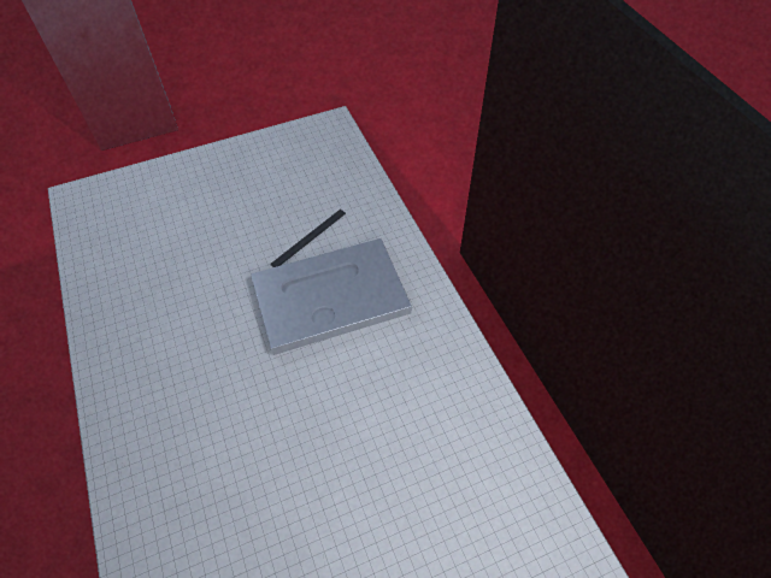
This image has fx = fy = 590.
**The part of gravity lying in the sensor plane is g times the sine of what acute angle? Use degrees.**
35

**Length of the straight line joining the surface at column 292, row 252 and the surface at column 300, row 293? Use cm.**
10

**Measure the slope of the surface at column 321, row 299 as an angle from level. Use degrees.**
0

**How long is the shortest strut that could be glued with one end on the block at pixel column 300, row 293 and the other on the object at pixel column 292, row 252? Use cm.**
1

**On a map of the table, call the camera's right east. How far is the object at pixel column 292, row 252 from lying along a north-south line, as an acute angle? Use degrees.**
43

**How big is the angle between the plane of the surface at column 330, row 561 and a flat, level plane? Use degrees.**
0

